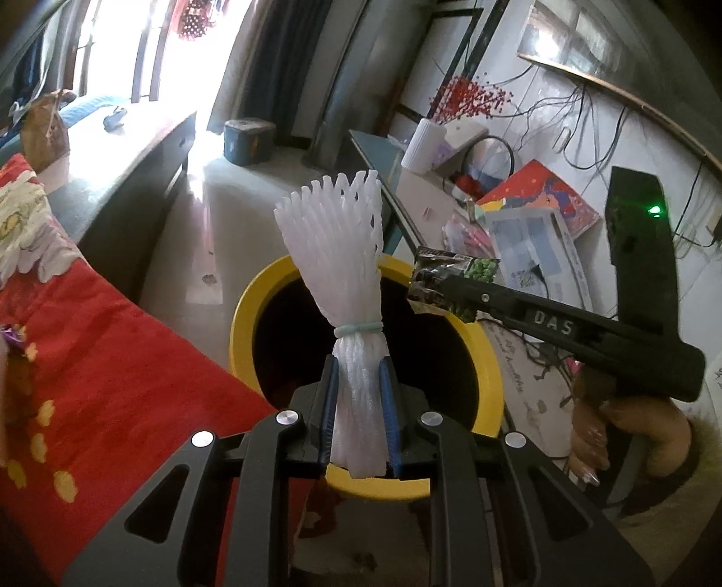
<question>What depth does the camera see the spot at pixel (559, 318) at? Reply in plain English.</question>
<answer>The depth at the spot at pixel (559, 318) is 9.0 cm.</answer>
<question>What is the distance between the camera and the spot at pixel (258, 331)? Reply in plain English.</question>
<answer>The camera's distance to the spot at pixel (258, 331) comes out to 22.9 cm.</answer>
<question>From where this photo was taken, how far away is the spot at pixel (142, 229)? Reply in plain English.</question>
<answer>Judging by eye, the spot at pixel (142, 229) is 66.2 cm from the camera.</answer>
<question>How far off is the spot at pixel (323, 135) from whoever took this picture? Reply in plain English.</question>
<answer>Measured from the camera, the spot at pixel (323, 135) is 153.0 cm away.</answer>
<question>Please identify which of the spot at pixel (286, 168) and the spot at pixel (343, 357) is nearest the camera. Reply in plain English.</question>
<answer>The spot at pixel (286, 168) and the spot at pixel (343, 357) differ in depth, and the closer of them is the spot at pixel (343, 357).</answer>
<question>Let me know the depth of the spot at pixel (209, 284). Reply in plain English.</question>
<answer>The spot at pixel (209, 284) lies at roughly 84.4 cm from the camera.</answer>
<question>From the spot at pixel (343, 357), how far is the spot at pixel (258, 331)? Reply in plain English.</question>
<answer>Going straight from the spot at pixel (343, 357) to the spot at pixel (258, 331) covers 13.5 cm.</answer>
